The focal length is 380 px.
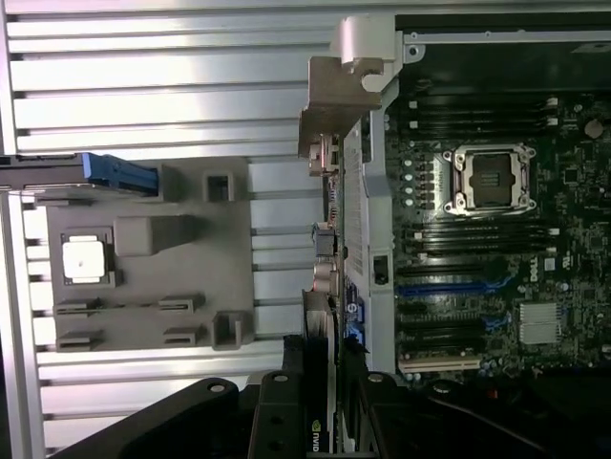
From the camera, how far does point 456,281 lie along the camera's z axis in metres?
0.408

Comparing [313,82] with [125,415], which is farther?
[125,415]

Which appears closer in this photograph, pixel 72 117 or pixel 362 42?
pixel 362 42

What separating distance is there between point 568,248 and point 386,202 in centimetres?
28.9

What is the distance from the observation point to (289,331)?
42.6cm

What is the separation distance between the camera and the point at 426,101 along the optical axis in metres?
0.392

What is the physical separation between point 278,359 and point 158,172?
23.9 cm

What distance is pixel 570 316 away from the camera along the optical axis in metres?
0.417

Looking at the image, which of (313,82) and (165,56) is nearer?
(313,82)

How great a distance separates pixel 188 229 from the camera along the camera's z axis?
39.8 cm

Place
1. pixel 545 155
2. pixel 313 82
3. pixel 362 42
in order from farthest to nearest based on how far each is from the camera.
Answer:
pixel 545 155
pixel 362 42
pixel 313 82

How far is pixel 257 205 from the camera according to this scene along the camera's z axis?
41.8 centimetres

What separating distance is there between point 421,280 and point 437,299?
0.029m

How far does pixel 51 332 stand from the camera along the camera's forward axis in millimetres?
421

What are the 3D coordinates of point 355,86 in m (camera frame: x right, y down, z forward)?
(0.016, -0.046, 0.118)

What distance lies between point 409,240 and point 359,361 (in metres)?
0.298

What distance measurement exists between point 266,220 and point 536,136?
1.004 feet

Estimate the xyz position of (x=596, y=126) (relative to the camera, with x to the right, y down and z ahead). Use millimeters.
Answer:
(314, -115, 400)

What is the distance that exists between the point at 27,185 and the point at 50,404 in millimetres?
302

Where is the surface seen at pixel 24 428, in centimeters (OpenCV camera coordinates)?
(-32.2, 22.3, 42.7)

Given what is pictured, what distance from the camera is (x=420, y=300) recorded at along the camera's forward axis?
410 millimetres

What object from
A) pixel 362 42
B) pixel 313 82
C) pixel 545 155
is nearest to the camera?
pixel 313 82

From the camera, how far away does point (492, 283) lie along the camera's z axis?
1.340 feet
